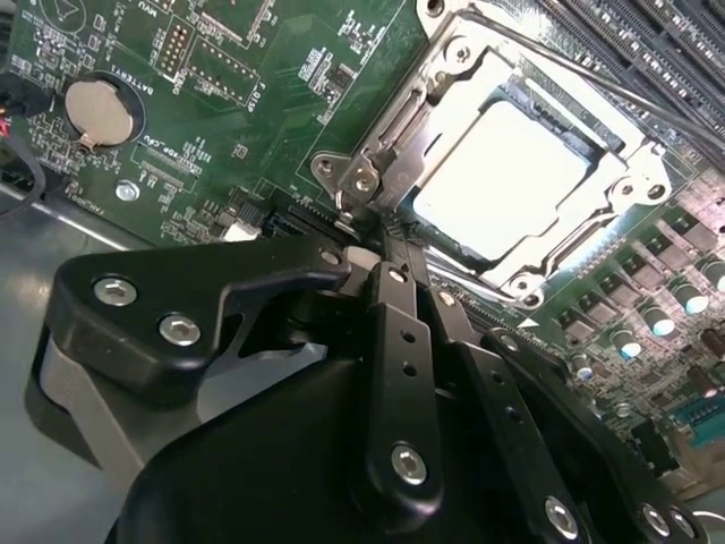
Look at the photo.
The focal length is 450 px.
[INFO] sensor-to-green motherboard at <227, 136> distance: 0.143m.
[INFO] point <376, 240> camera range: 0.149m.
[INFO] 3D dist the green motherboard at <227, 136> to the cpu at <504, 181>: 0.088m.
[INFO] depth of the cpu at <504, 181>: 0.138m.
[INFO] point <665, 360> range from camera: 0.190m.
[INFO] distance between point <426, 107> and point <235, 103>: 0.058m.
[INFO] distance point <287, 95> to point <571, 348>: 0.149m.
